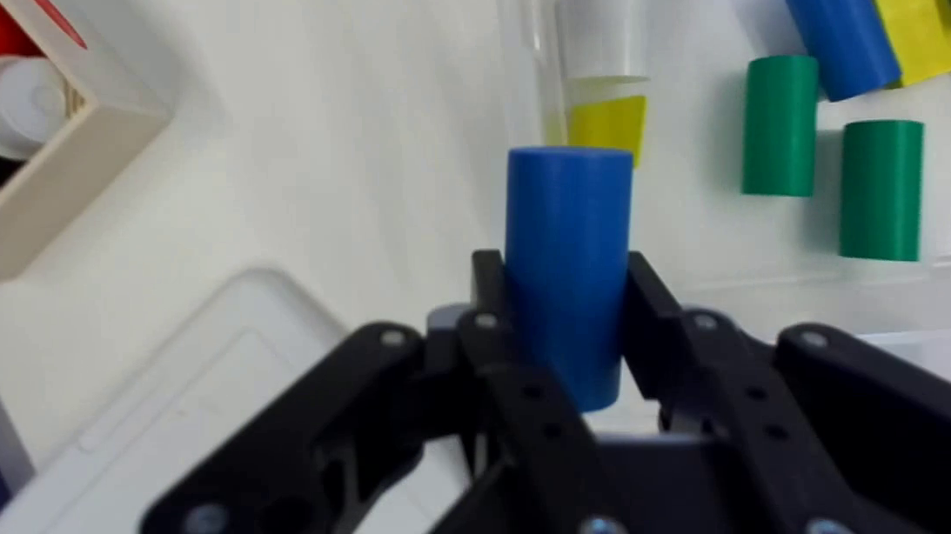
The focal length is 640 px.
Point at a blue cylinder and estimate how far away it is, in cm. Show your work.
Location: (569, 196)
Edges: (506, 276), (624, 281)
Span in pixels = √((624 − 506)² + (281 − 276)²) = 118 px
Physical span ≈ 2.8 cm
Depth = focal length × physical span / span in pixels = 640 × 2.8 / 118 = 15.2 cm
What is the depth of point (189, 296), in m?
0.345
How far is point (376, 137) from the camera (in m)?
0.328
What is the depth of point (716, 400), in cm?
9.6
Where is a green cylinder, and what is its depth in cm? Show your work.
Location: (878, 190)
Edges: (878, 259), (883, 120)
Span in pixels = √((883 − 878)² + (259 − 120)²) = 139 px
Physical span ≈ 5.9 cm
Depth = focal length × physical span / span in pixels = 640 × 5.9 / 139 = 27.2 cm
